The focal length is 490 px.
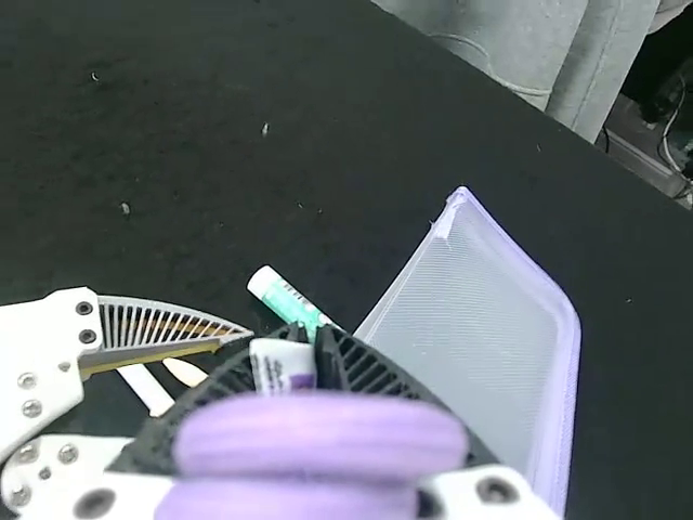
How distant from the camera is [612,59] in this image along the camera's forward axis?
2.004 ft

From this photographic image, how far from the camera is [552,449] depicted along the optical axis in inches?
11.79

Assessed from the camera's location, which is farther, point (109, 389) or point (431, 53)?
point (431, 53)

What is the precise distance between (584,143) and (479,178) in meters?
0.10

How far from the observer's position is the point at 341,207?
1.183ft

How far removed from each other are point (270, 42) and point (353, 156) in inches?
5.35

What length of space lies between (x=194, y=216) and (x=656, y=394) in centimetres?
33.2

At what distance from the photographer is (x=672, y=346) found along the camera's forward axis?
13.26 inches

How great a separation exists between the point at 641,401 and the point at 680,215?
0.526 ft

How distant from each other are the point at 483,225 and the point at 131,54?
1.033 feet

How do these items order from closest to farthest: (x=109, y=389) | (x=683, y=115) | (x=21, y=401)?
1. (x=21, y=401)
2. (x=109, y=389)
3. (x=683, y=115)

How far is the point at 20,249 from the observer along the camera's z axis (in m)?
0.32

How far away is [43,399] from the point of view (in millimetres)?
142

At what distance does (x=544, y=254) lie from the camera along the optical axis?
359 mm

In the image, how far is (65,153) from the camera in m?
0.36

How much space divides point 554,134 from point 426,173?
4.79 inches

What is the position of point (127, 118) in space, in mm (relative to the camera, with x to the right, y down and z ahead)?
(-162, -104, 376)

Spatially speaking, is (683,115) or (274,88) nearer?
(274,88)

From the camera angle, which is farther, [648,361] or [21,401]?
[648,361]

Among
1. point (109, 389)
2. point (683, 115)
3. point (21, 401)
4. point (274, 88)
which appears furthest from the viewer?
point (683, 115)

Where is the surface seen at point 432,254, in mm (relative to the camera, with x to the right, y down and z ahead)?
(66, -1, 350)

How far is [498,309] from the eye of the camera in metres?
0.34

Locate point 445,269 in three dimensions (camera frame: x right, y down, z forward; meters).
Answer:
(0.075, 0.010, 0.345)
